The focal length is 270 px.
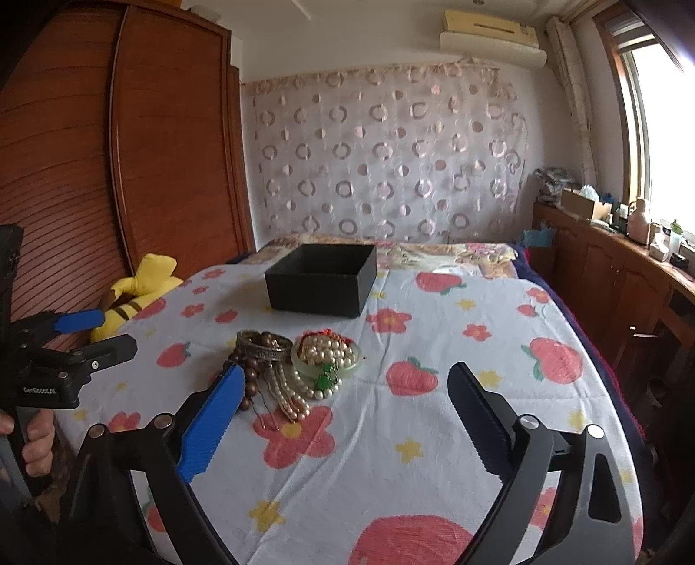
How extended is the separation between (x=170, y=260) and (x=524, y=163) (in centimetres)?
235.6

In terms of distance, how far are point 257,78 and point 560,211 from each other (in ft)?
8.773

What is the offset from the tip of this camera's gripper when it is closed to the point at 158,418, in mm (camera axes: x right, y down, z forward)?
(-60, 3, -67)

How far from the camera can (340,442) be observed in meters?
0.181

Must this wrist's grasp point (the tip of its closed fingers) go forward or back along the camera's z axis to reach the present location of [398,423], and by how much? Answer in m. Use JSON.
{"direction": "forward", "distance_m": 0.063}

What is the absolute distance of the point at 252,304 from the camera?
0.387m

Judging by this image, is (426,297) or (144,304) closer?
(426,297)

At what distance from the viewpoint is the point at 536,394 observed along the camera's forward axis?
19.0 centimetres

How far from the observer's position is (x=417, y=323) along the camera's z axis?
315 millimetres

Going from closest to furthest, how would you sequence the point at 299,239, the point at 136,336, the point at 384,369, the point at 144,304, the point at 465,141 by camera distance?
the point at 384,369 < the point at 136,336 < the point at 144,304 < the point at 299,239 < the point at 465,141

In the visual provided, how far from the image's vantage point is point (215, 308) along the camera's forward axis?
0.381 m

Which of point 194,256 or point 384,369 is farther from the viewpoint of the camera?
point 194,256

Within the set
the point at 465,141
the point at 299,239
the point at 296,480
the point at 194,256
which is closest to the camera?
the point at 296,480

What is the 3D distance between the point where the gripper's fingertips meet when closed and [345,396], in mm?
109

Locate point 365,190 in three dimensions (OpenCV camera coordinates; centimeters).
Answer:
(15.8, -82.7, 204.4)

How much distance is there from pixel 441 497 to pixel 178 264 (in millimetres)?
1179

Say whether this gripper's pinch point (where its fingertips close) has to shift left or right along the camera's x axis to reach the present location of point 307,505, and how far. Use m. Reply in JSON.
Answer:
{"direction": "left", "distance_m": 0.026}

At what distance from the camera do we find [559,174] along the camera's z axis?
1.470m

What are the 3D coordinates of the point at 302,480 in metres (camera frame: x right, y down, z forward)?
(-0.031, 0.130, 0.151)

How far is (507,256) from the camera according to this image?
3.744 ft

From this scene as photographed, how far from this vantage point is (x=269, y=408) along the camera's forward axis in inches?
8.38

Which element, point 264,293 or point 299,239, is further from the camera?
point 299,239

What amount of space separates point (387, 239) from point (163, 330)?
6.664 ft

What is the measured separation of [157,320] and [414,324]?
15.42 inches

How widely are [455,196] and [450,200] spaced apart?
49 mm

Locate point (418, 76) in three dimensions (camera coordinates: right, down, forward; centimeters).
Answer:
(55.9, -167.4, 151.4)

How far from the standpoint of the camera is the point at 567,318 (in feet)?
2.261
